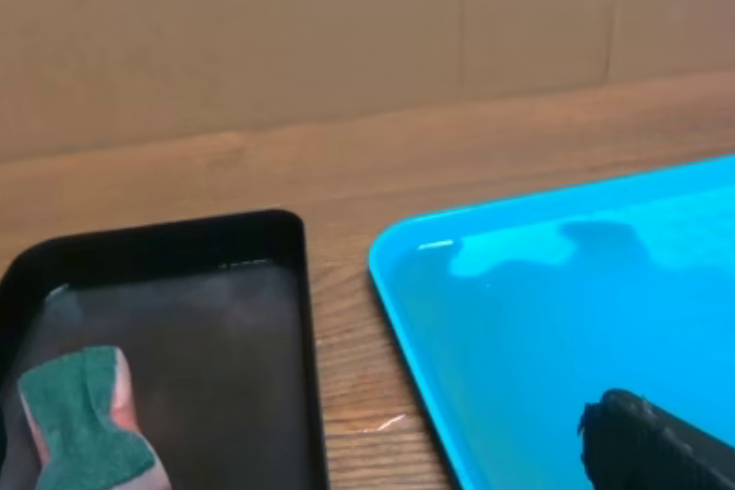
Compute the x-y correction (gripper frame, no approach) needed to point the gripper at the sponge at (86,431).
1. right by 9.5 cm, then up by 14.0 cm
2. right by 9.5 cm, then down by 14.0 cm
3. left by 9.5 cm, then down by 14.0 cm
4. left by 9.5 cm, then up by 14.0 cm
3.
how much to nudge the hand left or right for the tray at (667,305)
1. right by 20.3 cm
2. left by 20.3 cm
1.
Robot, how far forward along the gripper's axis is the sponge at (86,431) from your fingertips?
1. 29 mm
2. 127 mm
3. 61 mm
2.
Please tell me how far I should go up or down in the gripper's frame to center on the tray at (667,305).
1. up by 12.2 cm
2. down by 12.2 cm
2.
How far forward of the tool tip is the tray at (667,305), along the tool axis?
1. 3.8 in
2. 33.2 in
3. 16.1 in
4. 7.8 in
4.
